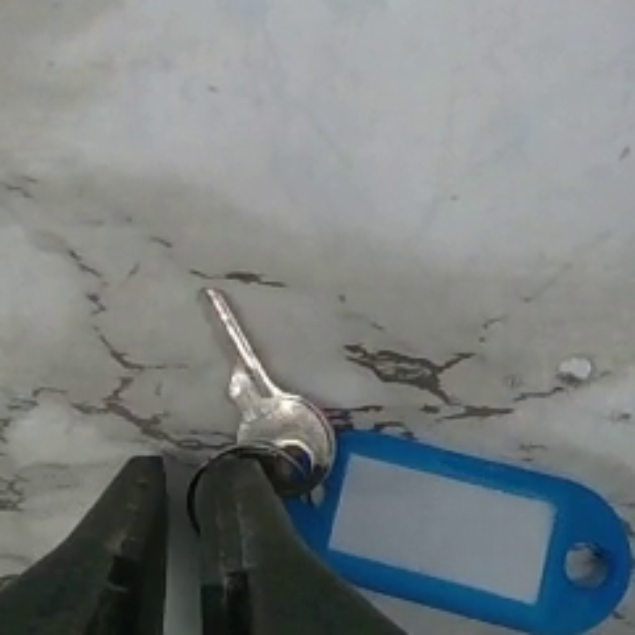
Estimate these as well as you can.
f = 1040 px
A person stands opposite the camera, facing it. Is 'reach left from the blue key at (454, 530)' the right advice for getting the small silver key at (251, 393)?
no
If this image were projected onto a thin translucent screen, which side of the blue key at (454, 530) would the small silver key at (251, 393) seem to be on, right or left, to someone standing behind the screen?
right
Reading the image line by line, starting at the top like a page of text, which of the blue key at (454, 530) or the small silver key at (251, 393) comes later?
the blue key
